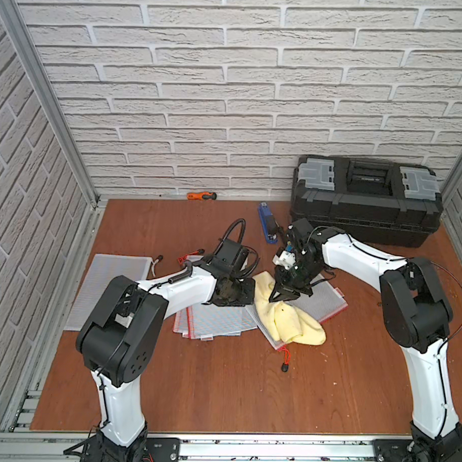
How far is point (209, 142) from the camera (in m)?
1.105
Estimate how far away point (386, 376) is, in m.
0.870
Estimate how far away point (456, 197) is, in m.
1.196
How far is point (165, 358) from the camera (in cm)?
88.8
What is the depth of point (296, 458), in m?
0.766
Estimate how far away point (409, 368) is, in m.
0.632
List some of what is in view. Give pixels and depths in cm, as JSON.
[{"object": "blue tool", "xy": [271, 226], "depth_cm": 108.1}, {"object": "aluminium front rail", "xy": [229, 461], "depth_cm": 76.6}, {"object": "orange black utility knife", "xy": [191, 194], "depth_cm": 124.3}]
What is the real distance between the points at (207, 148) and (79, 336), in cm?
74.1
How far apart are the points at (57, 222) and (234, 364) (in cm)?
64.9
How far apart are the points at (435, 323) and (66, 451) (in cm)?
73.0
